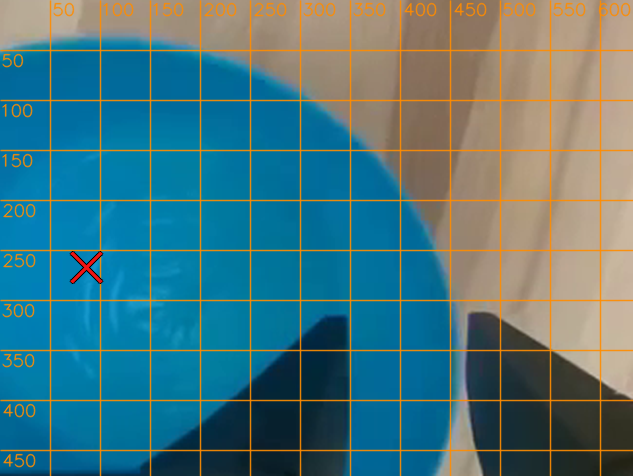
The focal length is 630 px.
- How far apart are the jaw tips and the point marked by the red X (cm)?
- About 8.3 cm
